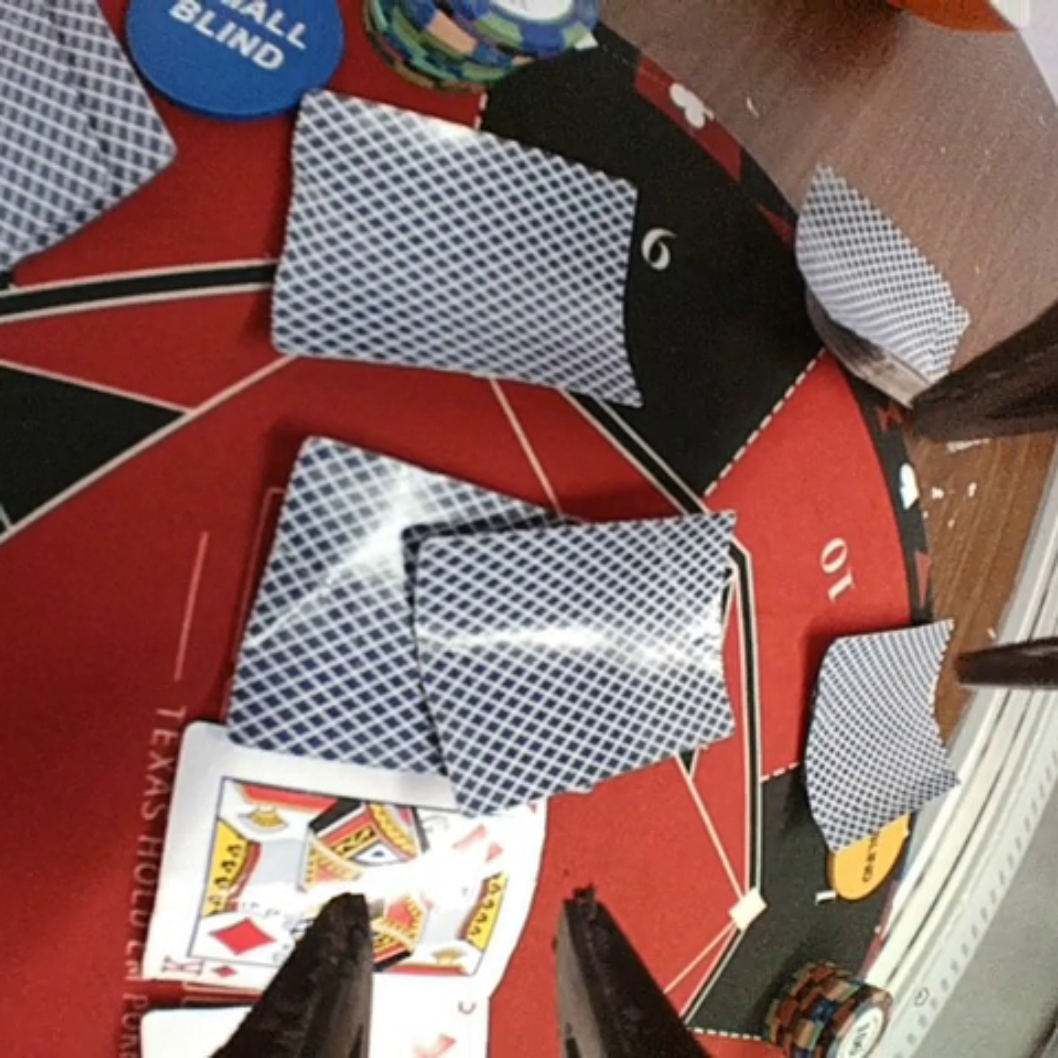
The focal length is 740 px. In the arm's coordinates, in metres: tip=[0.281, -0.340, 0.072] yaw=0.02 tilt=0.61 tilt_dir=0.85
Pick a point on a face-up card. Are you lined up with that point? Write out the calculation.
Face-up card: at (272, 832)
Where the gripper would land if it went straight down: (352, 811)
Error right in the picture: about -0.017 m
Error up in the picture: about -0.002 m
Picture right, in the arm's axes = (cos(yaw), sin(yaw)) = (cos(0.02), sin(0.02)) = (1.000, 0.020)
Picture up, in the arm's axes = (-sin(yaw), cos(yaw)) = (-0.020, 1.000)
Move = error right * picture right + error up * picture up = -0.017 * (1.000, 0.020) + (-0.002) * (-0.020, 1.000) = (-0.017, -0.002) m
Goal = tip + move = (0.281, -0.340) + (-0.017, -0.002) = (0.264, -0.342) m
Distance to move = sqrt((-0.017)^2 + (-0.002)^2) = 0.017 m
Lined up (within 0.02 m)? 0.017 < 0.02, so yes
